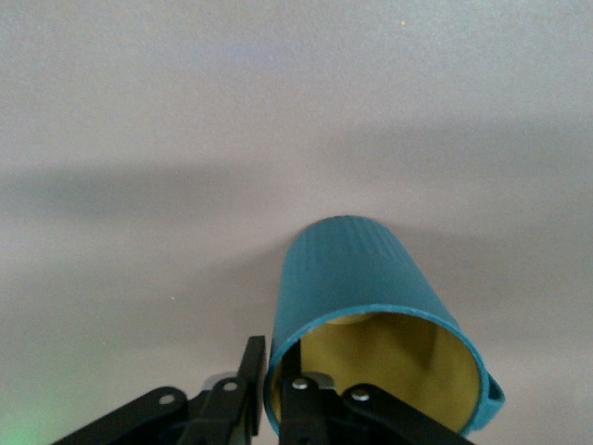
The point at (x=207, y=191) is 0.0 cm above the work surface.
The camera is 20.1 cm above the work surface.
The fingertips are 7.2 cm off the work surface.
